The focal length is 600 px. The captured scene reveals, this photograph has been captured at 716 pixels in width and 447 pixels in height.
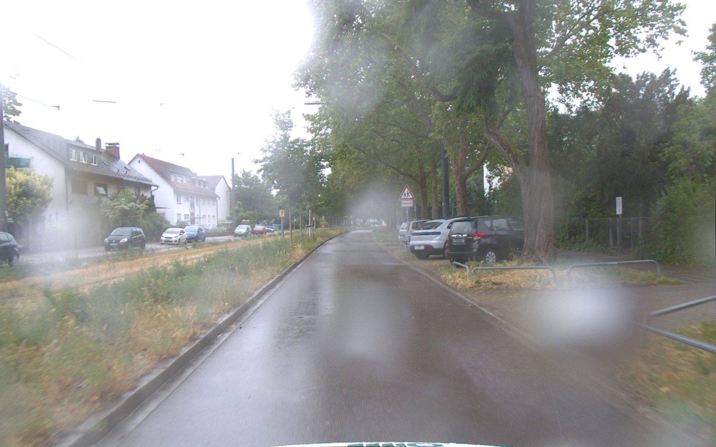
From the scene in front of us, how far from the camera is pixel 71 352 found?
606cm

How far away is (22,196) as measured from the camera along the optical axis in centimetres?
4108

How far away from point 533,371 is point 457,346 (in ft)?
4.37

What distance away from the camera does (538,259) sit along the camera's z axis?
1587 cm

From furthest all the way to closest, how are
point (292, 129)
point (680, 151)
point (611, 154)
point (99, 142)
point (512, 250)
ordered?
point (99, 142)
point (292, 129)
point (611, 154)
point (680, 151)
point (512, 250)

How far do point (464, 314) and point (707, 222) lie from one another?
898 cm

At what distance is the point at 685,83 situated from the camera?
67.0 ft

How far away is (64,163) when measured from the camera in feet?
172

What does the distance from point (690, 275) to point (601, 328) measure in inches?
252

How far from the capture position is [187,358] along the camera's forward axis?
6758 mm

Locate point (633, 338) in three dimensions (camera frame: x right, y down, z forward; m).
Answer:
(2.81, 1.18, 6.28)

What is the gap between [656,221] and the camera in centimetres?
1868

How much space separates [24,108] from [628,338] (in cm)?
7311

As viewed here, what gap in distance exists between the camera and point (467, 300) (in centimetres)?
1214

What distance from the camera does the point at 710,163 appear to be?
59.2 feet

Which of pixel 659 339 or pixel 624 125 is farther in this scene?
pixel 624 125

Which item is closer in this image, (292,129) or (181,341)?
(181,341)

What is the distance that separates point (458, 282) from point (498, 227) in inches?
214

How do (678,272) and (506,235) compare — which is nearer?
(678,272)

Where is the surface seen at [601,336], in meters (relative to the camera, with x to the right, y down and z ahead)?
(3.02, 1.42, 7.67)

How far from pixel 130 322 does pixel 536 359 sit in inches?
183

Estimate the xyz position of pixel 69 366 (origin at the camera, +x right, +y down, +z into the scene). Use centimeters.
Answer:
(-268, 127, 549)

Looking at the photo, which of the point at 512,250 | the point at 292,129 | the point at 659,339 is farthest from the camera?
the point at 292,129
